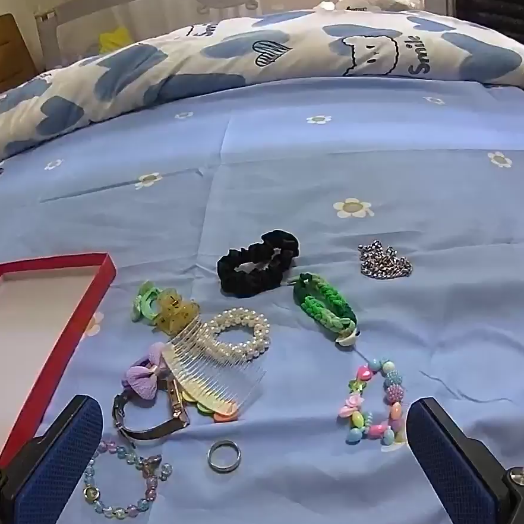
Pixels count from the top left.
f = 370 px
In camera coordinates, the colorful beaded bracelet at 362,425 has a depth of 23.0 centimeters.
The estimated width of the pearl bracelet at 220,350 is 6.0 centimeters.
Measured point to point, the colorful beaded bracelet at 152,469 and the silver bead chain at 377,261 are 28.6 centimeters apart.
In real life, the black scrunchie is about 8.6 centimeters long.
